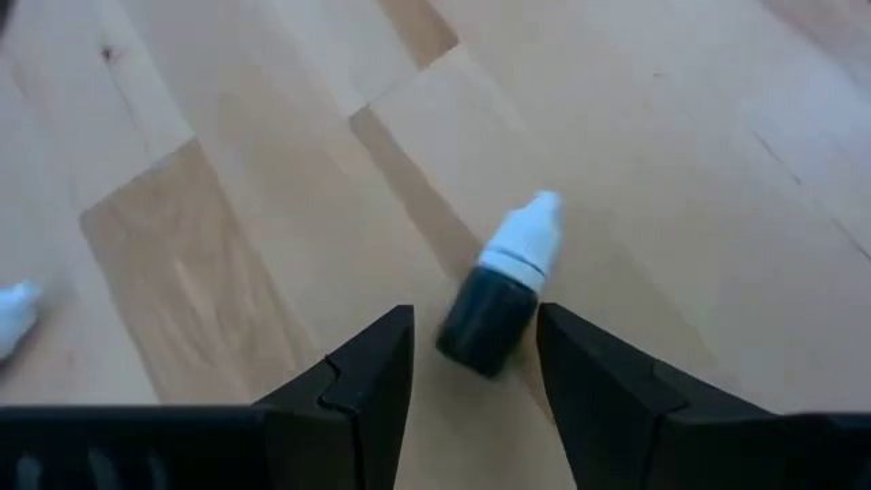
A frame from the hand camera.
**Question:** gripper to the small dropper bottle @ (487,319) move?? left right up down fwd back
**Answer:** 1 mm to the right, then 6 mm up, then 7 mm back

